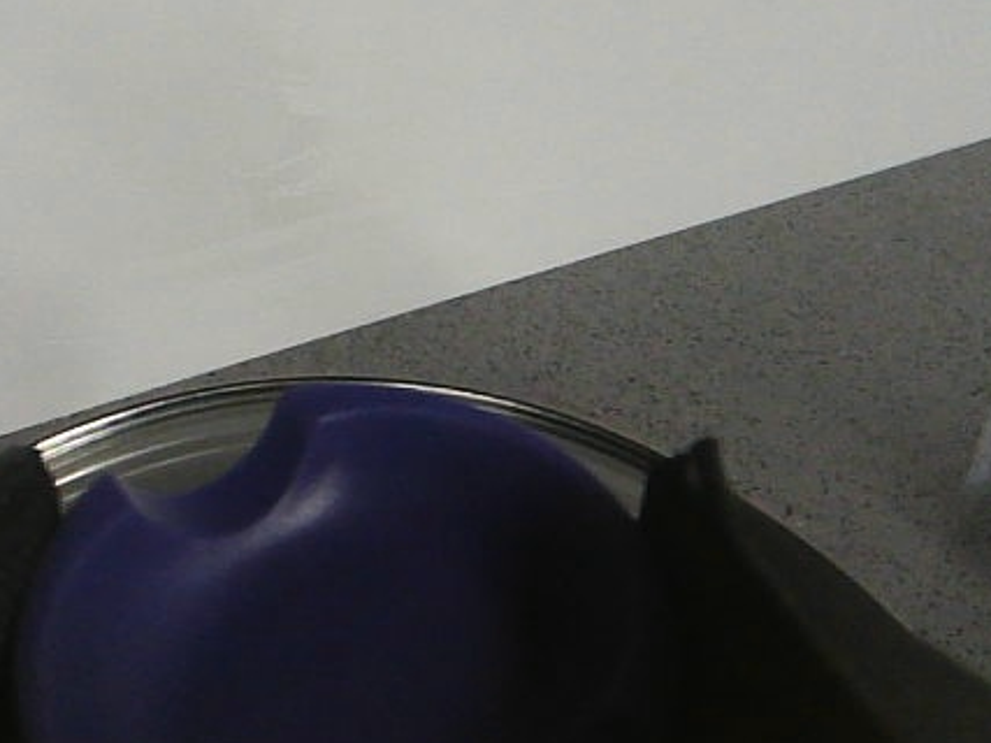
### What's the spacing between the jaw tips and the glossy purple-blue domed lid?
approximately 0.009 m

